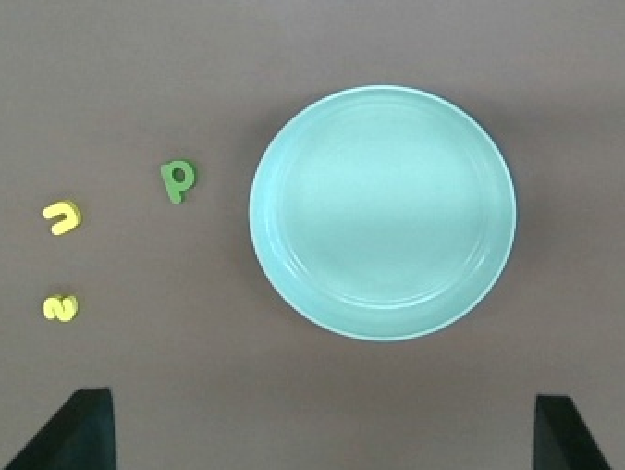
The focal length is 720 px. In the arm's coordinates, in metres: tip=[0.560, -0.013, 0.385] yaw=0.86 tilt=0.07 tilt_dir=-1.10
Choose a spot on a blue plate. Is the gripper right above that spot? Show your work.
Blue plate: at (383, 204)
Going straight down, the gripper lands at: (372, 138)
Offset right in the picture ~ 0.007 m
Offset up in the picture ~ -0.052 m
Picture right, in the arm's axes = (cos(yaw), sin(yaw)) = (cos(0.86), sin(0.86)) = (0.652, 0.758)
Picture up, in the arm's axes = (-sin(yaw), cos(yaw)) = (-0.758, 0.652)
Move = offset right * picture right + offset up * picture up = 0.007 * (0.652, 0.758) + (-0.052) * (-0.758, 0.652) = (0.044, -0.029) m
Goal = tip + move = (0.560, -0.013) + (0.044, -0.029) = (0.604, -0.042) m
Length of the move = sqrt(0.044**2 + (-0.029)**2) = 0.053 m
Lined up (within 0.02 m)? 0.053 >= 0.02, so no
